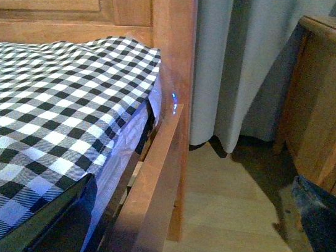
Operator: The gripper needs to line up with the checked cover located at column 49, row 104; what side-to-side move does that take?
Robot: About 116 millimetres left.
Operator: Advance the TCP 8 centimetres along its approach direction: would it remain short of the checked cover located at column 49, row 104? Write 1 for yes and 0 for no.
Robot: 1
